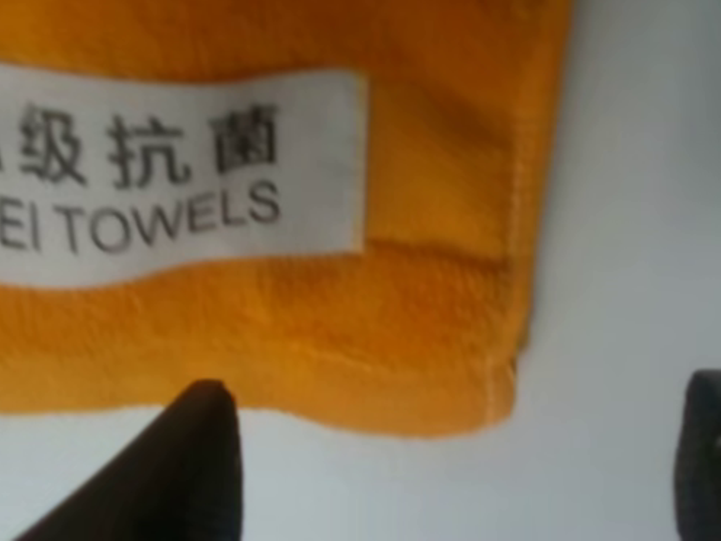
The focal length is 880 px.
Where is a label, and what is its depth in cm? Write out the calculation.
Pixel: (92, 181)
Edge pixels: (153, 270), (160, 84)
Size in pixels = √((160 − 153)² + (270 − 84)²) = 186 px
True size ≈ 3.1 cm
Depth = focal length × true size ÷ size in pixels = 880 × 3.1 ÷ 186 = 14.7 cm
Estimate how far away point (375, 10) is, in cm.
14.1
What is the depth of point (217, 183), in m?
0.143
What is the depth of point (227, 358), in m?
0.158
